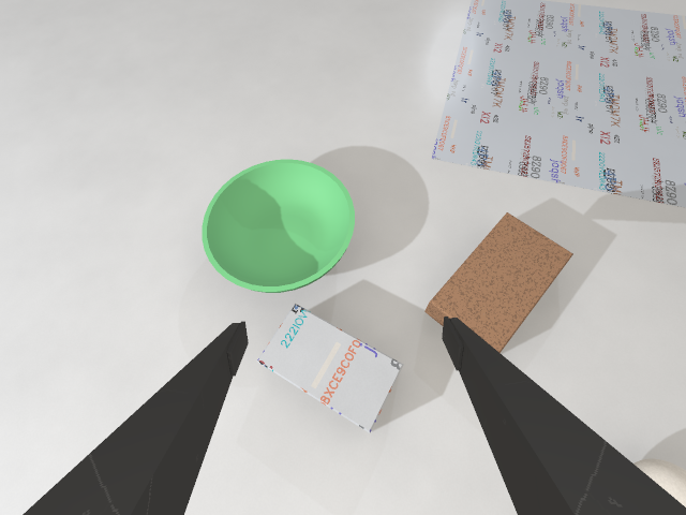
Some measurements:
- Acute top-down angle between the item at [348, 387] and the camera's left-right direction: 30 deg
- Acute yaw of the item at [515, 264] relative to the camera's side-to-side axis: 47 deg
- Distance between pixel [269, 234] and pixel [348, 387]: 11.0 centimetres
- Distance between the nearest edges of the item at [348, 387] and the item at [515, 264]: 3.5 centimetres
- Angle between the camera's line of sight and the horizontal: 64 deg
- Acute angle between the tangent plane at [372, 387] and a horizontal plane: 0 deg
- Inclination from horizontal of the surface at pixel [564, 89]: 0 deg
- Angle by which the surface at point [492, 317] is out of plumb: 90 deg
